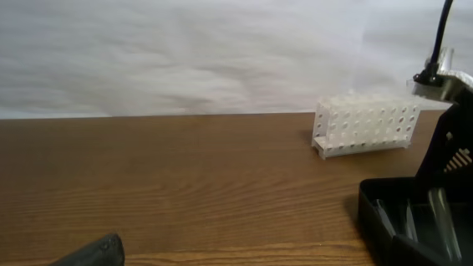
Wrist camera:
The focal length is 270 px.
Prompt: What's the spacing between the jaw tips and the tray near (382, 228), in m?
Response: About 0.245 meters.

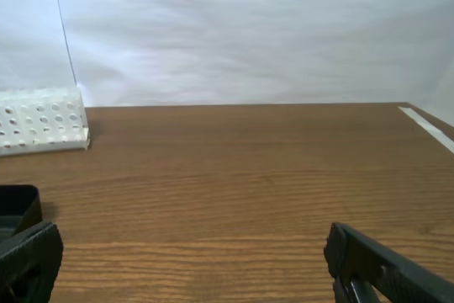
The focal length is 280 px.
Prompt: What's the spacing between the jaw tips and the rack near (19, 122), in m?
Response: About 0.434 meters.

